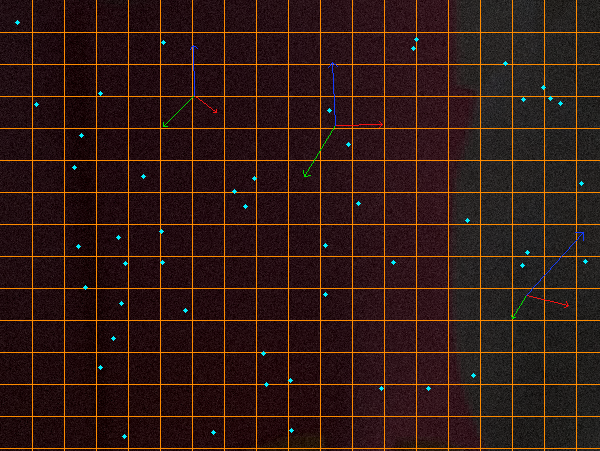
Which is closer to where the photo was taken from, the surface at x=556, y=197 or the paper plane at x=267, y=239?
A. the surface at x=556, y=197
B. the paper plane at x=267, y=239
B
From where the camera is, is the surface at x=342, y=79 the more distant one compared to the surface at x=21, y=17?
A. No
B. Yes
B
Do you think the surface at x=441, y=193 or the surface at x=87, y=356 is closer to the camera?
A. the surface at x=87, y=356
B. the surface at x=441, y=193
A
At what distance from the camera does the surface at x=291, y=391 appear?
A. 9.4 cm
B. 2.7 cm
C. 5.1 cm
A
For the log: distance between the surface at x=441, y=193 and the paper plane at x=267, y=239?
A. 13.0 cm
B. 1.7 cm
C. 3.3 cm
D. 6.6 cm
C
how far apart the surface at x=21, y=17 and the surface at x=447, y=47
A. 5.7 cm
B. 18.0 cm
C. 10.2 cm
A
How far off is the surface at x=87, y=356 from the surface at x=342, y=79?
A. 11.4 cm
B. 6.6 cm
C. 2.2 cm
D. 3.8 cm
D
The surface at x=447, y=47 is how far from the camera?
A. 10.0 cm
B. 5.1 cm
A
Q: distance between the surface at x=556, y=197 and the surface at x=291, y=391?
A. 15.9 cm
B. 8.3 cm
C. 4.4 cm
B
